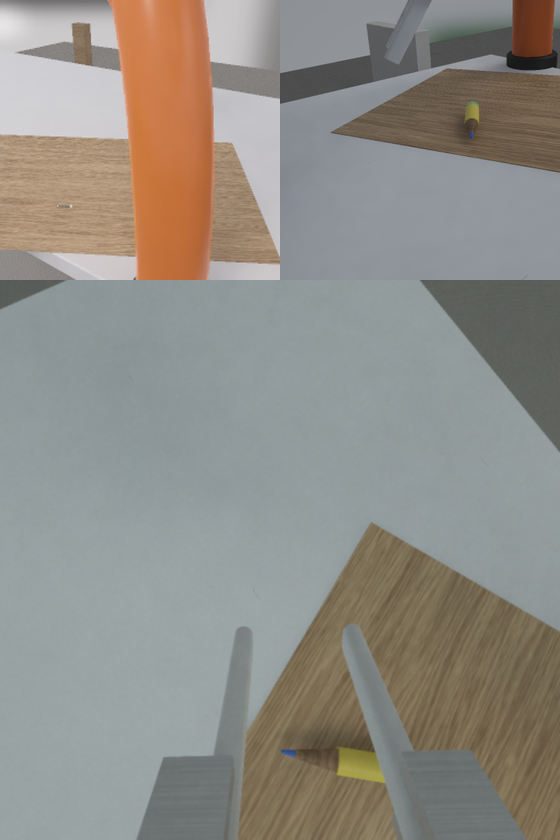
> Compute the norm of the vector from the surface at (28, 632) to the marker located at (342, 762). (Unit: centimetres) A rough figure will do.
25 cm
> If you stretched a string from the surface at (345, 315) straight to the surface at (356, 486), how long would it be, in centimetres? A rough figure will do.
17 cm
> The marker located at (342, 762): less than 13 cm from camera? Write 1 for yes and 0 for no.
0
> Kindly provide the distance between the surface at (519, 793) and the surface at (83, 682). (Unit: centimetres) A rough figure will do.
32 cm
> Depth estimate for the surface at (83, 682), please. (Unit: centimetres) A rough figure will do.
26 cm
